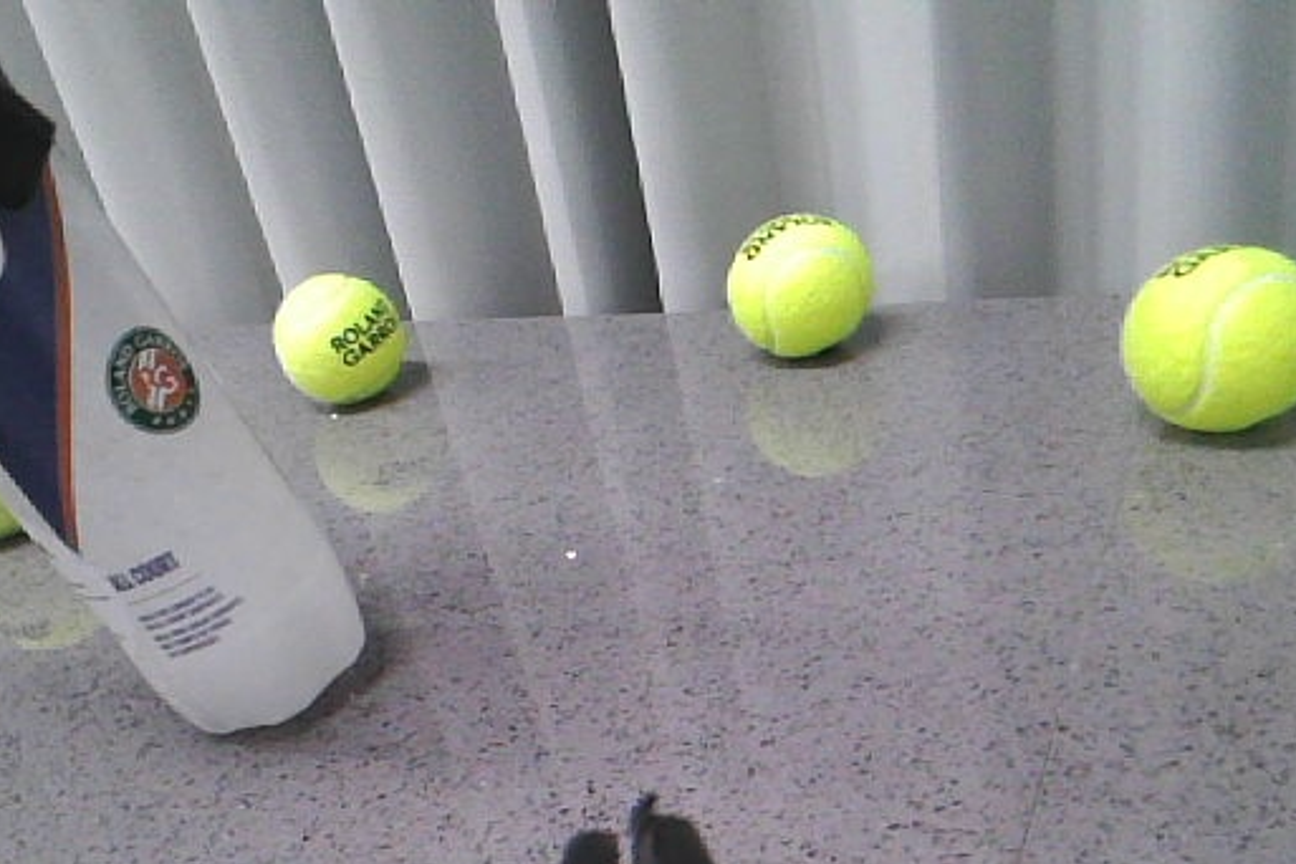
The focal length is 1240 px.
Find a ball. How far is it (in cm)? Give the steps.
Position in the image: (1229, 339)
Opposite edges: (1229, 246), (1229, 430)
Span in pixels = 430 − 246 = 184 px
Actual span ≈ 6.5 cm
Distance from the camera = focal length × actual span ÷ span in pixels = 1240 × 6.5 ÷ 184 = 43.8 cm
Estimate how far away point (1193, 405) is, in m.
0.446
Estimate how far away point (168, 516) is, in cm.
35.6
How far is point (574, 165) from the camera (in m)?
0.704
